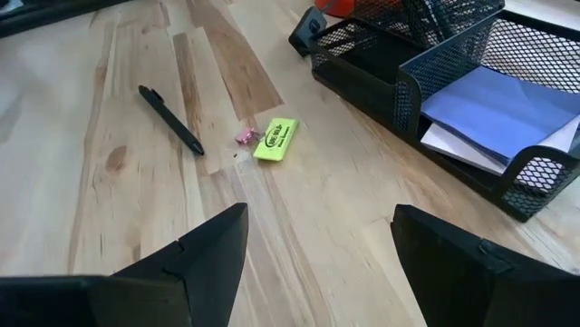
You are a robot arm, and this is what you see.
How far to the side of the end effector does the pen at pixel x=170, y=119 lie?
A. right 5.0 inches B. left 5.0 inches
B.
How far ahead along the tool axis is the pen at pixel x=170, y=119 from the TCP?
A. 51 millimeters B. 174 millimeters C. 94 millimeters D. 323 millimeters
B.
